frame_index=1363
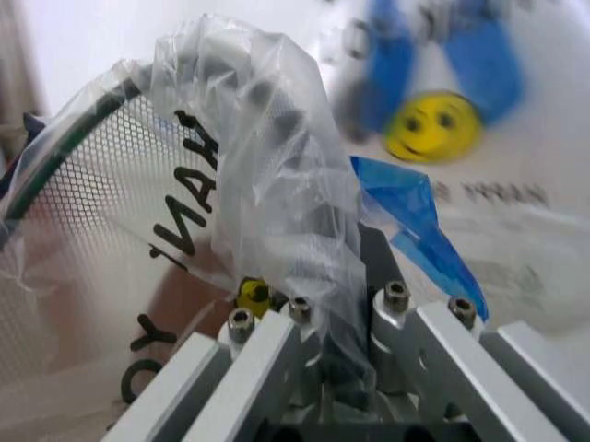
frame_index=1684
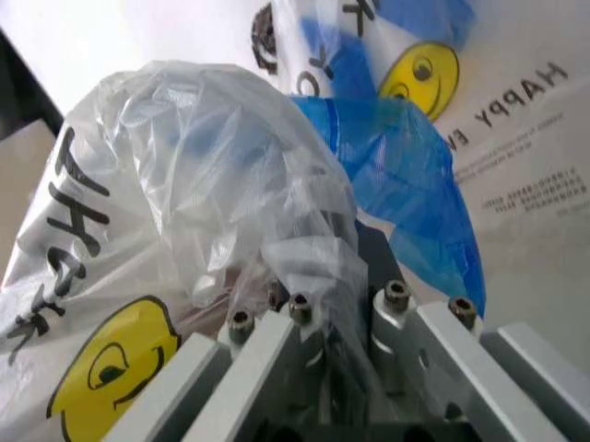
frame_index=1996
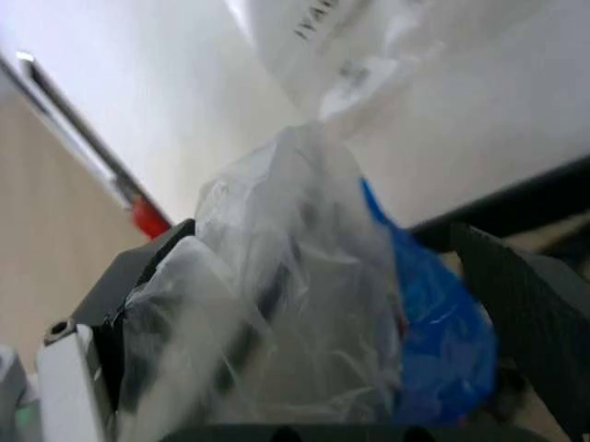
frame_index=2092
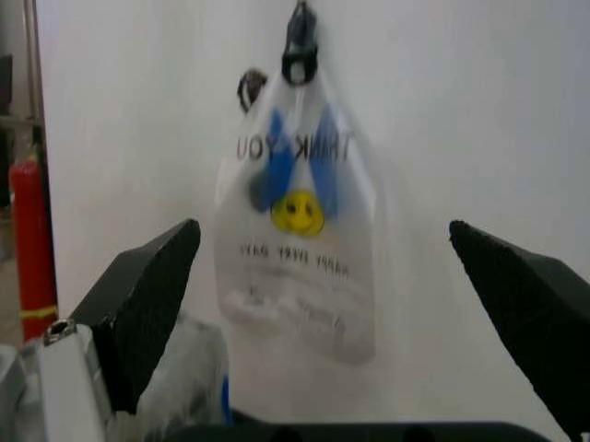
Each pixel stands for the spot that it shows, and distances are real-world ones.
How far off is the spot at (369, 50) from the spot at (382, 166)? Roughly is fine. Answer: approx. 0.13m
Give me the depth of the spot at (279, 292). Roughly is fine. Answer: approx. 0.54m
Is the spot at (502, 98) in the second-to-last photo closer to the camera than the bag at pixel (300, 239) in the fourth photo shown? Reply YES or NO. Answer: YES
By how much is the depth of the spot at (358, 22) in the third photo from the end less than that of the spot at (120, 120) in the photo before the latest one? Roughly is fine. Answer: 0.41m
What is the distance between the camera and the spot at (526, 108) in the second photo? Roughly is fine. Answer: approx. 0.23m
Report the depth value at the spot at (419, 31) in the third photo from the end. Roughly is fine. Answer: approx. 0.27m
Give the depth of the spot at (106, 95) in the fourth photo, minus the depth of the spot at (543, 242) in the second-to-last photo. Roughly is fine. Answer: 0.37m
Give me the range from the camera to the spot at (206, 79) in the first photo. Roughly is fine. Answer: approx. 0.13m
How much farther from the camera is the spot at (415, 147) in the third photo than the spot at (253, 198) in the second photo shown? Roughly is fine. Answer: 0.26m
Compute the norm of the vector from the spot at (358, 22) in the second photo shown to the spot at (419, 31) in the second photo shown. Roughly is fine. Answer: approx. 0.06m
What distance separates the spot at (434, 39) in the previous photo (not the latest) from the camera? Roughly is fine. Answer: approx. 0.30m
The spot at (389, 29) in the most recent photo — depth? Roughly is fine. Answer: approx. 0.43m
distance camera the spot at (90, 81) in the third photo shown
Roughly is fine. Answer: approx. 0.69m
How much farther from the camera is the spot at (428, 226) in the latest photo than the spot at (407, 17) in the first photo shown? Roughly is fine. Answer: 0.10m
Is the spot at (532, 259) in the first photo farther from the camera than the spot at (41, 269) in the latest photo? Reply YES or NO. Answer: NO
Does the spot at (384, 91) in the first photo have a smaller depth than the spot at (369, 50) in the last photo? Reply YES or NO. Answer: YES
